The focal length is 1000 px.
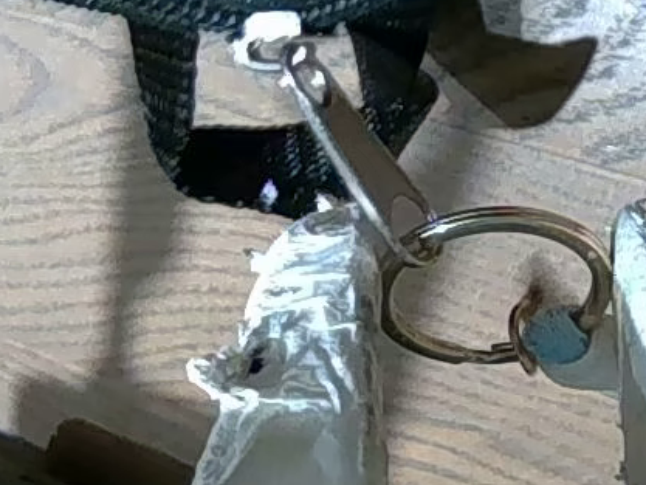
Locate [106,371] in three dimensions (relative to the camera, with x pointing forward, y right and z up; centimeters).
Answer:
(37.8, -7.9, -4.8)

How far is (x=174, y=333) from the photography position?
1.163 feet

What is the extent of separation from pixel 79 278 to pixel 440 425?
0.141 metres

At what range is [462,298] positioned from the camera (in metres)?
0.293

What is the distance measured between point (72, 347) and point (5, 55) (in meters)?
0.109

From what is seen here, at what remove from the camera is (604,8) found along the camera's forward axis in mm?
243

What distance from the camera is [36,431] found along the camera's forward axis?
0.413 meters

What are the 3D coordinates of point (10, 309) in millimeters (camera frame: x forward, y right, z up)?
(390, -117, -26)

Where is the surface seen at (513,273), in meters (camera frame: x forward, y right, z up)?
(0.282, 0.055, -0.009)

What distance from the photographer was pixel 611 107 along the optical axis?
252mm

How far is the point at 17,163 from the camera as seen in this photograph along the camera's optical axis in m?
0.357

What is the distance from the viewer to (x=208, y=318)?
0.344m

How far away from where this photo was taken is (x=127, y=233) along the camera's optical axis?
1.136 ft

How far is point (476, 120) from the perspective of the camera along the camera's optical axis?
0.888ft
